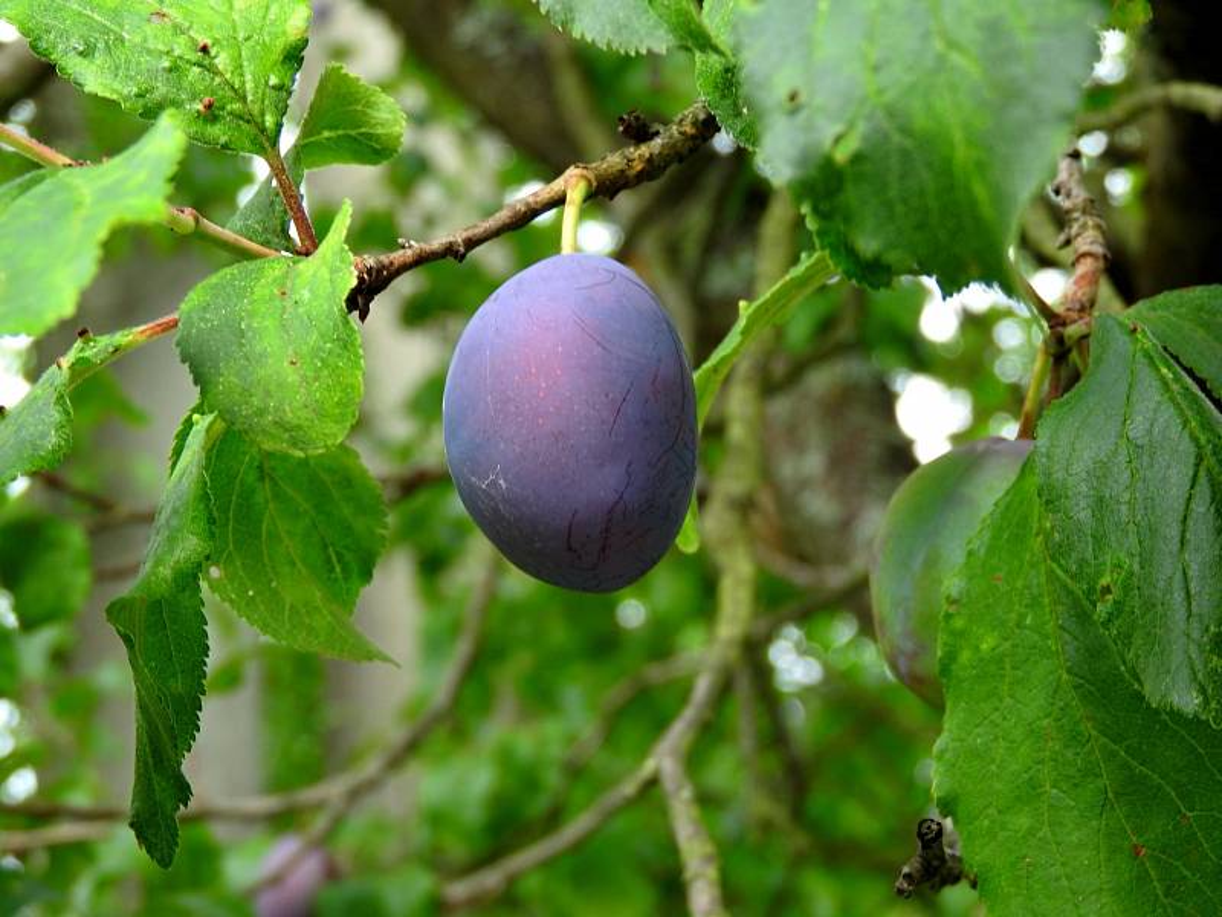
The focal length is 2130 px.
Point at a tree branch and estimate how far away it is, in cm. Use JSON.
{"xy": [541, 200], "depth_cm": 27.4}
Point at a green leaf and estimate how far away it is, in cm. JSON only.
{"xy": [170, 647], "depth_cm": 27.4}
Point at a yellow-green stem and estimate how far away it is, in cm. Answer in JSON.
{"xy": [1034, 393], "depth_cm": 32.3}
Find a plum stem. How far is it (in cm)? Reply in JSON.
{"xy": [573, 208], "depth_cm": 27.9}
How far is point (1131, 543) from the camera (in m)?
0.262
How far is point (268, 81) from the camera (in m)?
0.284
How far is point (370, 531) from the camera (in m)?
0.318
